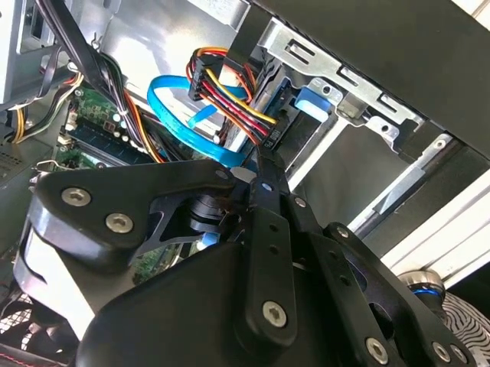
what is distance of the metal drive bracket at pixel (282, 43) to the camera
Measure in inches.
4.8 inches
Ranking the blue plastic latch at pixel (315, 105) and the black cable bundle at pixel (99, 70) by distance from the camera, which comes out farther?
the black cable bundle
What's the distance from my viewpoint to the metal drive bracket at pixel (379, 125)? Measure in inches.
5.8 inches
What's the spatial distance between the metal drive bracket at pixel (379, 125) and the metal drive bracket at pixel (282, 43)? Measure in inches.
2.5 inches
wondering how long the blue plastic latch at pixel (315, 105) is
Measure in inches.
0.6 inches
